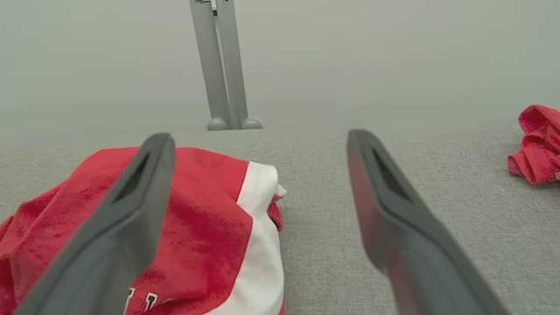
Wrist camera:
- sensor-to-pixel [91, 74] distance (m): 0.820
- pixel [536, 39] → pixel [91, 74] length (m): 0.800
- real distance pixel [125, 260] to pixel [288, 185] (m): 0.303
- depth at pixel [125, 260] (m): 0.083
